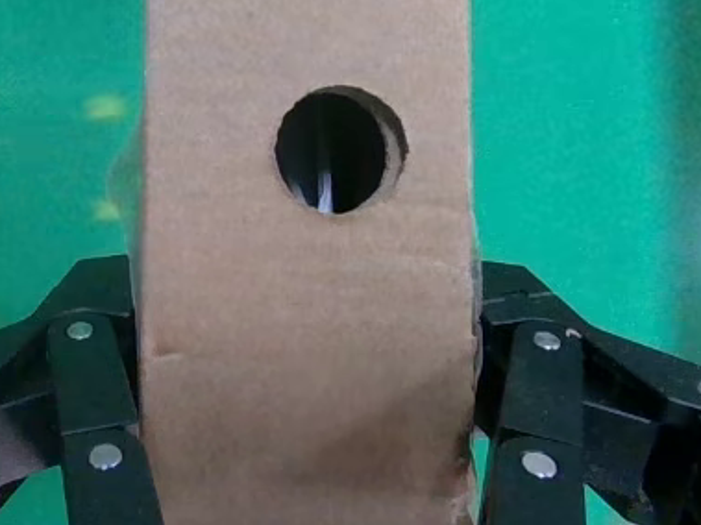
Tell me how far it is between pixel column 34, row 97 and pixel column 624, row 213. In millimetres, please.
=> 370 mm.
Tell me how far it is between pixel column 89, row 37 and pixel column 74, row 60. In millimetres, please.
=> 16 mm.
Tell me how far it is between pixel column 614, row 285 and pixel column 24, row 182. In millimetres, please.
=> 363 mm.
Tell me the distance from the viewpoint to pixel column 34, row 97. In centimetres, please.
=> 43.8 cm.
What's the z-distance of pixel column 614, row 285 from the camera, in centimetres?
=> 52.9 cm.
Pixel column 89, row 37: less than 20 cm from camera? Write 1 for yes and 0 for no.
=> 0
